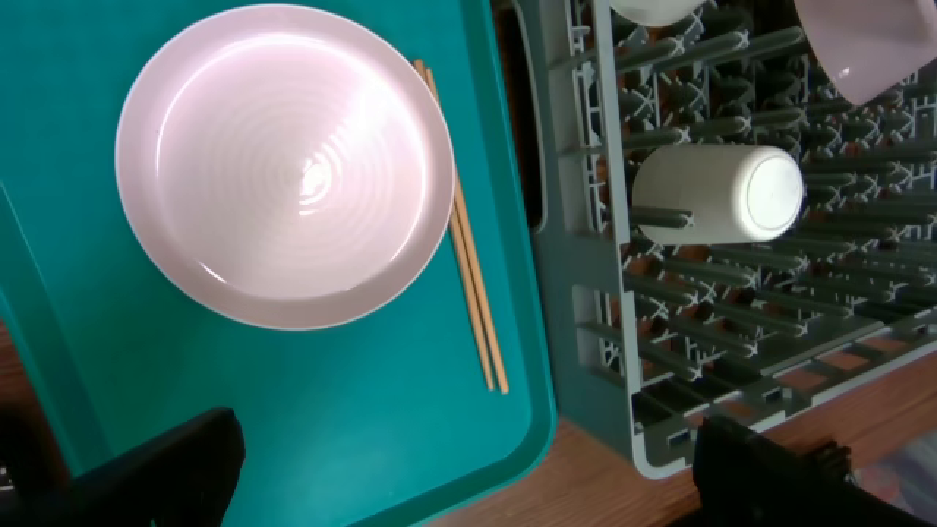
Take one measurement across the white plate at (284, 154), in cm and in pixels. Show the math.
Real size ≈ 18.6 cm
Opposite edges: (116, 166), (453, 166)
Size in the image = 453 − 116 = 337 px
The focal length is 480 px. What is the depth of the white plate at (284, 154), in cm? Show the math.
Distance from the camera = focal length × real size ÷ size in the image = 480 × 18.6 ÷ 337 = 26.5 cm
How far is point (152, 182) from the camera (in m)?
0.260
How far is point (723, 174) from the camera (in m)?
0.286
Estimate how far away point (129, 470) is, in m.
0.066
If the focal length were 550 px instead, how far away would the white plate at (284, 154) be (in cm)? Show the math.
Distance from the camera = focal length × real size ÷ size in the image = 550 × 18.6 ÷ 337 = 30.4 cm
